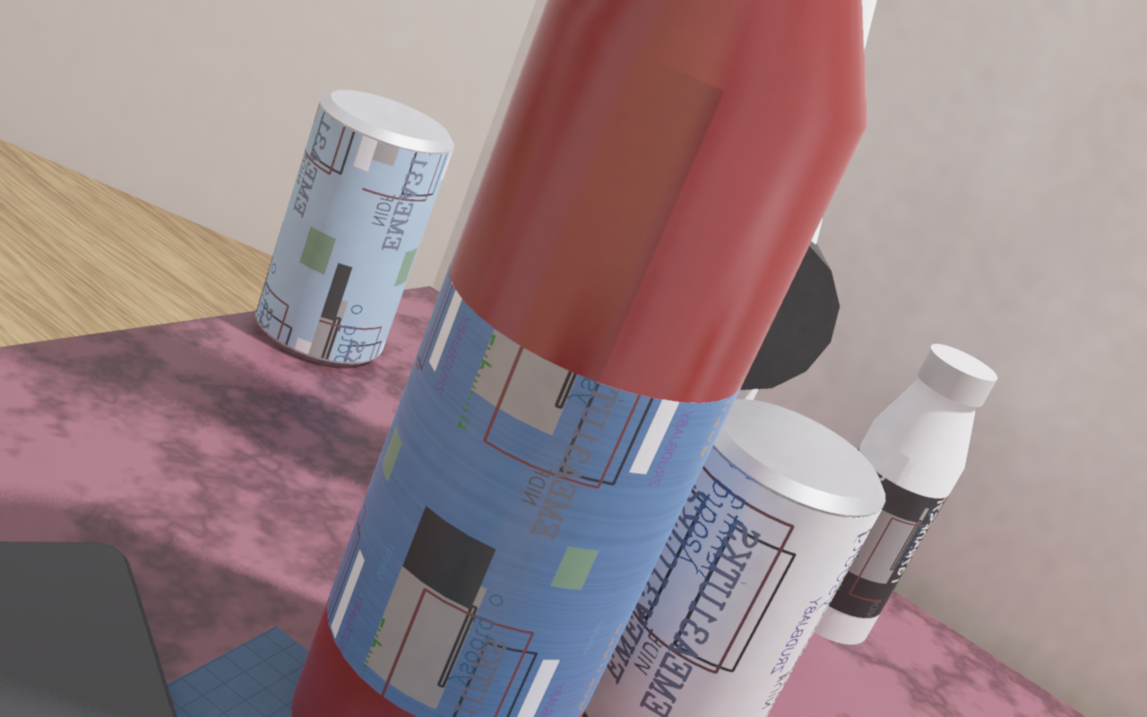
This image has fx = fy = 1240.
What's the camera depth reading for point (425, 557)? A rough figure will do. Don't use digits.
Thirteen inches.
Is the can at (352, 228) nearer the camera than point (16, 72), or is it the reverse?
The can at (352, 228).
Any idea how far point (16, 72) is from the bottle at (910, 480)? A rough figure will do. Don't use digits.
One hundred sixteen inches.
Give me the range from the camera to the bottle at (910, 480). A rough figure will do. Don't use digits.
Twenty-one inches.
